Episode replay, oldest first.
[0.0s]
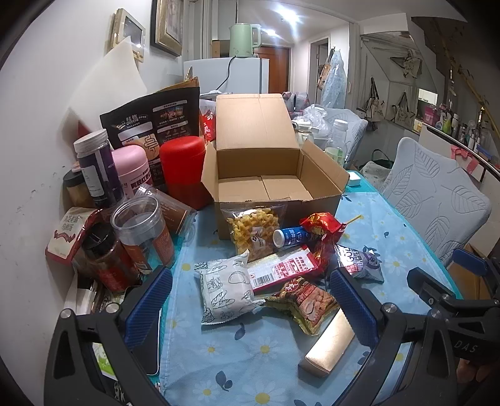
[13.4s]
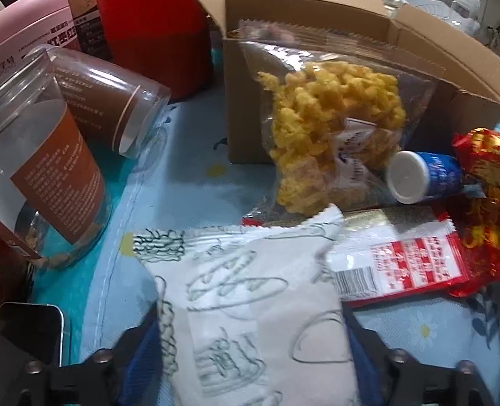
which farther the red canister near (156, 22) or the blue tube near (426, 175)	The red canister
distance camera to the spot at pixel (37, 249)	0.11 meters
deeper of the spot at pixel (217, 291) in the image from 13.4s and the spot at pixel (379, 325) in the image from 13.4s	The spot at pixel (379, 325) in the image from 13.4s
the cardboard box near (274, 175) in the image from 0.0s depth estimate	0.55 meters
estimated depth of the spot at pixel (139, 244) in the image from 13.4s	0.10 meters
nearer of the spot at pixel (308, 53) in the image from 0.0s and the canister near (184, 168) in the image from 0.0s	The canister near (184, 168) in the image from 0.0s
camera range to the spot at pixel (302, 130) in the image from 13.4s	0.10 meters
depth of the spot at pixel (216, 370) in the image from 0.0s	0.17 meters
